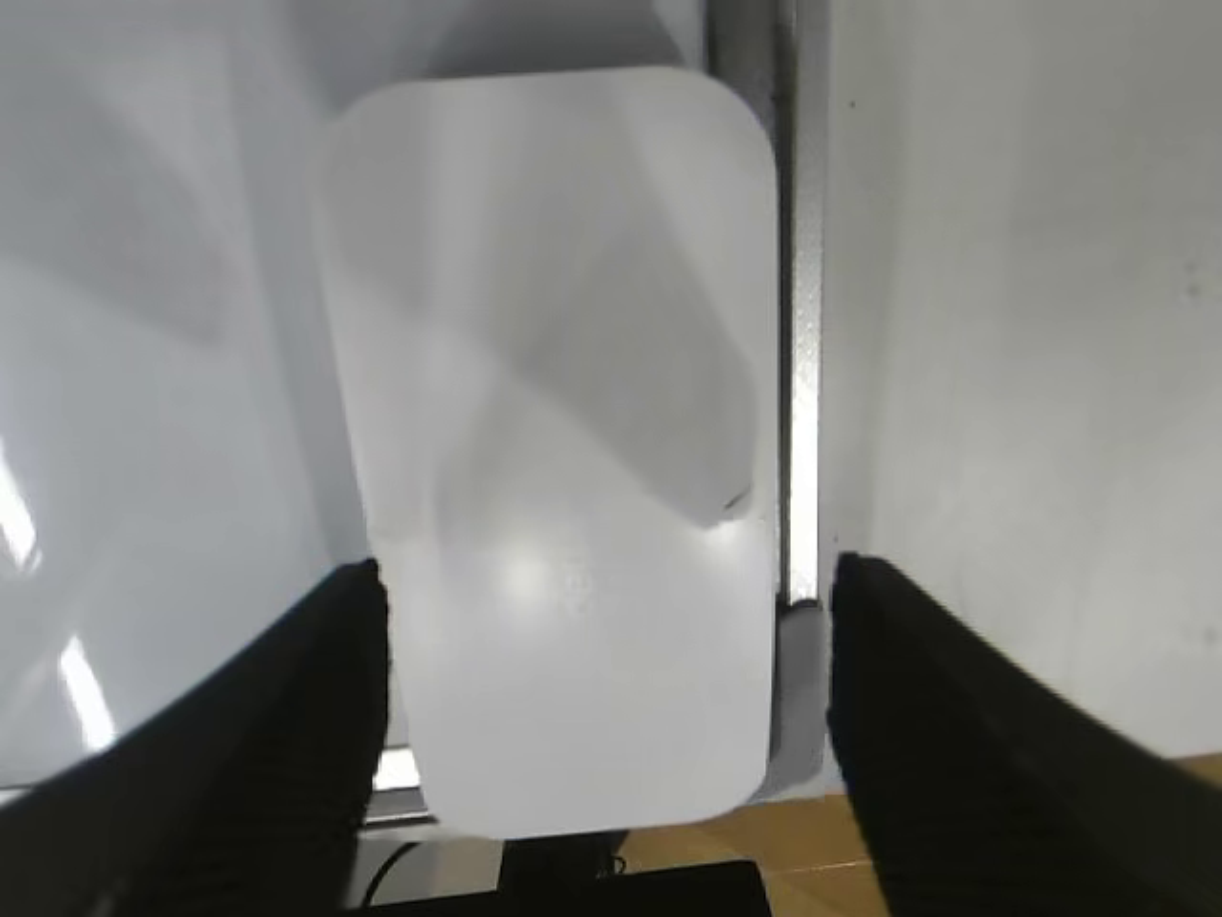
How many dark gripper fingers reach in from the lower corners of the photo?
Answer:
There are two gripper fingers.
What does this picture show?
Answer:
A smooth white rounded rectangular object is seen up close between two dark gripper fingers, with pale glossy surfaces around it and a bit of wood-coloured surface below.
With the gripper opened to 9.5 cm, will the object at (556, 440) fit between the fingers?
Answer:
Yes.
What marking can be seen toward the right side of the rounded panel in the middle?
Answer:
There is a short, thin dark mark on it.
